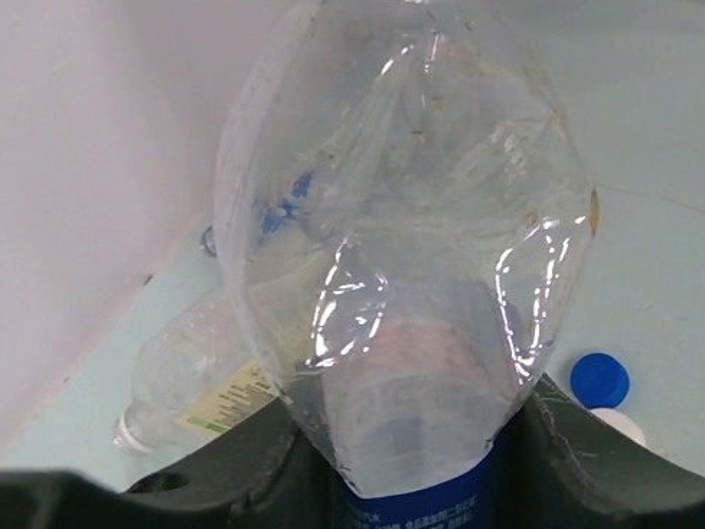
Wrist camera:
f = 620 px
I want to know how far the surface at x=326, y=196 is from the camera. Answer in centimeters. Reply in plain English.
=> The estimated depth of the surface at x=326, y=196 from the camera is 8.8 centimeters.
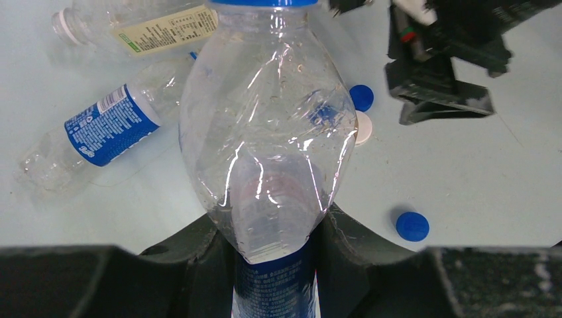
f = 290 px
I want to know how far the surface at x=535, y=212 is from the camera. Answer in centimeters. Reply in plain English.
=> The estimated depth of the surface at x=535, y=212 from the camera is 29.3 centimeters.
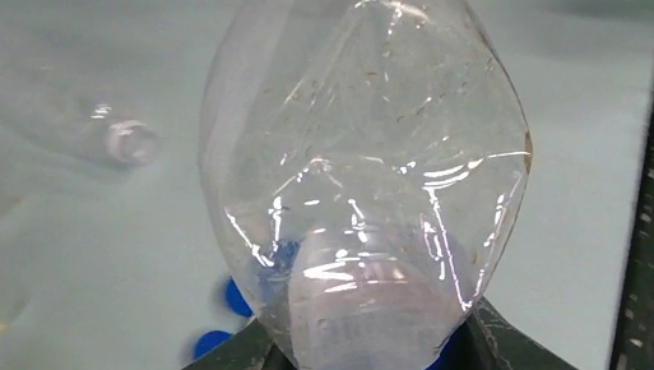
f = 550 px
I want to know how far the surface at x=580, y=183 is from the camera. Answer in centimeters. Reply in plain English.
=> The estimated depth of the surface at x=580, y=183 from the camera is 36.0 centimeters.
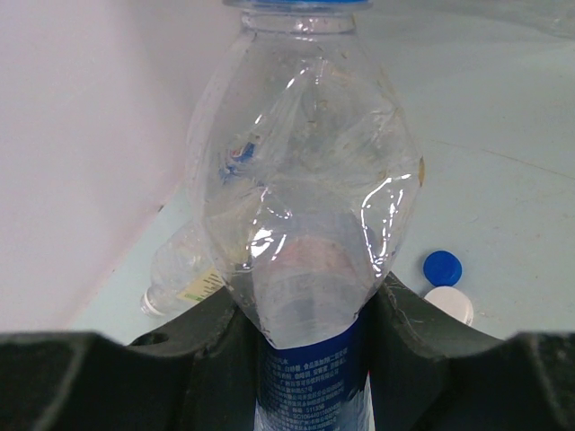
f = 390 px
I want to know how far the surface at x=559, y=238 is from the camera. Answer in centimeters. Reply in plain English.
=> The estimated depth of the surface at x=559, y=238 from the camera is 27.1 centimeters.
